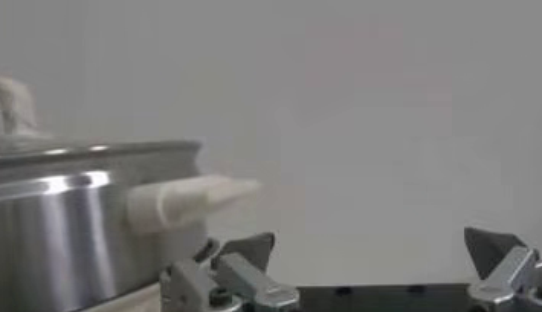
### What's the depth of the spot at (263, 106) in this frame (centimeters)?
68.3 centimeters

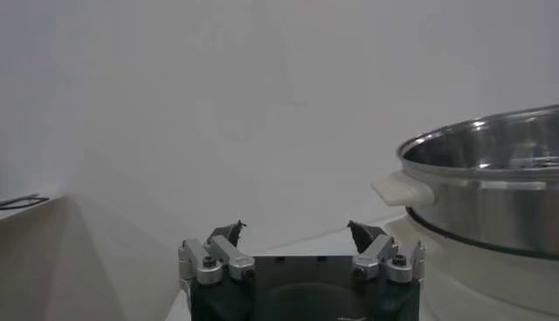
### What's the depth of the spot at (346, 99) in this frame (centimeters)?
63.3 centimeters

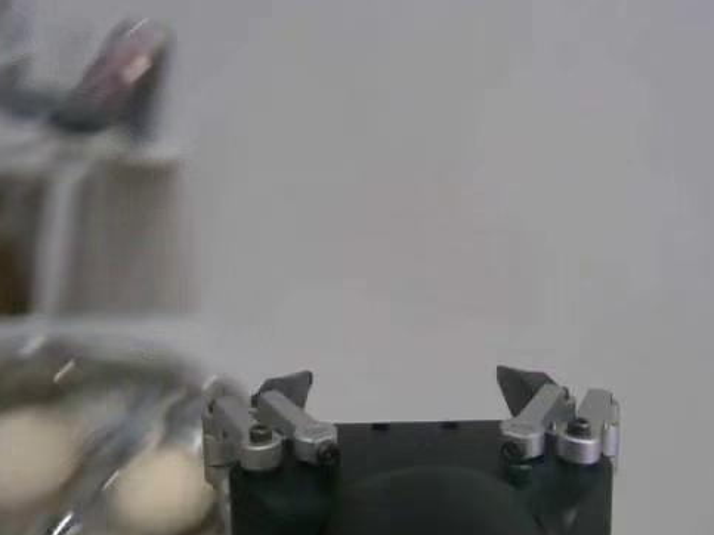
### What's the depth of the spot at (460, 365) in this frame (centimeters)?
54.3 centimeters

